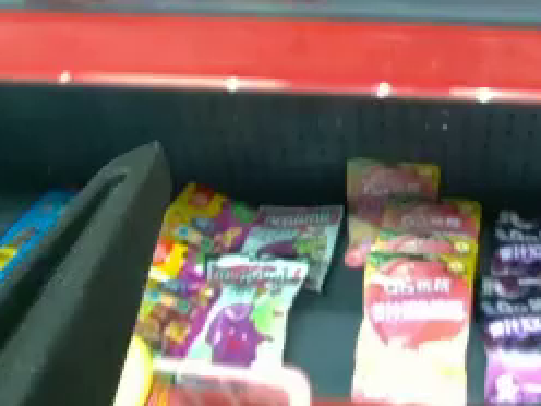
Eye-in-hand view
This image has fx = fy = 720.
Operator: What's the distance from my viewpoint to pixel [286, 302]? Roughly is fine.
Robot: About 0.75 m
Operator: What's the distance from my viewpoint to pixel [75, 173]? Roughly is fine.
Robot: About 0.96 m
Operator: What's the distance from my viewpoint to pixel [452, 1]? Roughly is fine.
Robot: About 0.39 m
